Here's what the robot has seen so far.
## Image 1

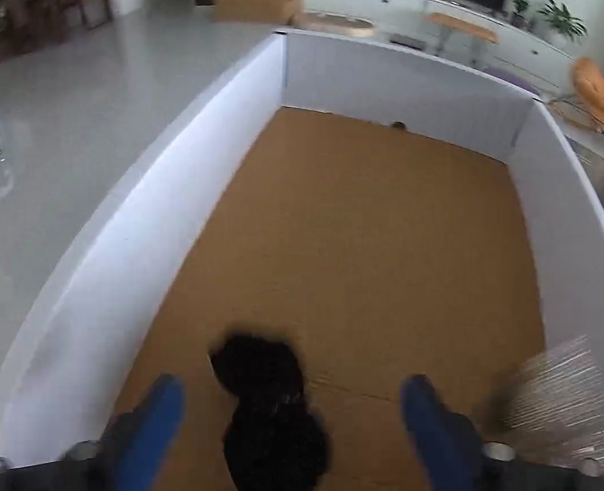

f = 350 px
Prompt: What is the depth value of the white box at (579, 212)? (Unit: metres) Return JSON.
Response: {"result_m": 0.208}

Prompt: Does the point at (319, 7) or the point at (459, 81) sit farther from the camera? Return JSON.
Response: {"result": "point at (319, 7)"}

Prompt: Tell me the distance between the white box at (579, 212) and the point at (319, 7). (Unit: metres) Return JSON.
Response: {"result_m": 2.959}

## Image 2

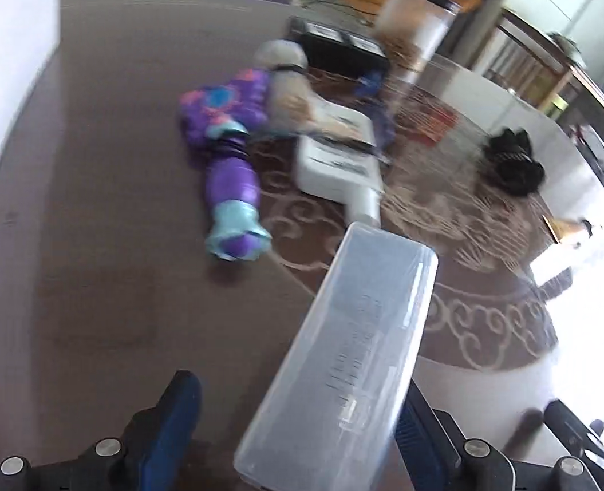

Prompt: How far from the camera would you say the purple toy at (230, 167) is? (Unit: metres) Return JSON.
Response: {"result_m": 0.167}

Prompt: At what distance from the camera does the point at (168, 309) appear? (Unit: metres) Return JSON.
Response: {"result_m": 0.140}

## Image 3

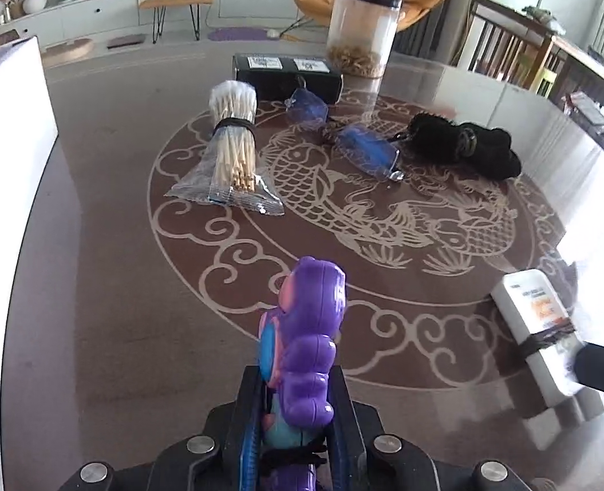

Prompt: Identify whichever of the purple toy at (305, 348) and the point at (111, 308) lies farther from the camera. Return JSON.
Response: {"result": "point at (111, 308)"}

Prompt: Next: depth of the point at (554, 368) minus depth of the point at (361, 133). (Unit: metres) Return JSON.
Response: {"result_m": -0.128}

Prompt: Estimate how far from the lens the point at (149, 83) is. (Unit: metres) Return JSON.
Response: {"result_m": 0.341}

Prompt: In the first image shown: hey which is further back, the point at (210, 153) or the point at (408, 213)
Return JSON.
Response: {"result": "point at (408, 213)"}

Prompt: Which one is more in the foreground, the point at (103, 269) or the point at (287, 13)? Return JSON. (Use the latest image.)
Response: {"result": "point at (103, 269)"}

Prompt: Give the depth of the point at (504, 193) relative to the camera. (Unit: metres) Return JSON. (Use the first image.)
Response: {"result_m": 0.333}

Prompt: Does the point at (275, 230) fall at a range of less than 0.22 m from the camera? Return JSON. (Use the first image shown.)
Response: {"result": false}

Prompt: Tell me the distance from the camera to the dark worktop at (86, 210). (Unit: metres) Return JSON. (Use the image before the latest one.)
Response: {"result_m": 0.154}

